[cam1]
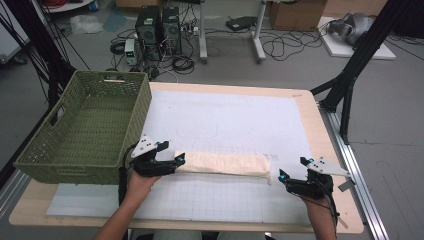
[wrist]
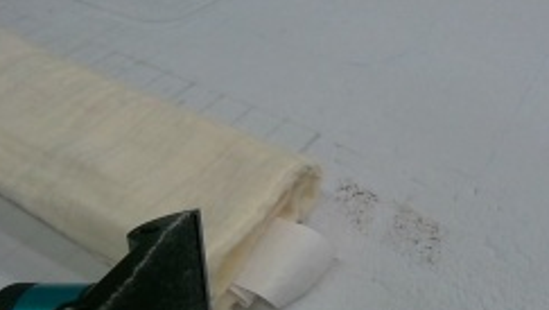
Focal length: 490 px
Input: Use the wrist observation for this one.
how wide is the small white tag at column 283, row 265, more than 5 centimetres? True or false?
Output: False.
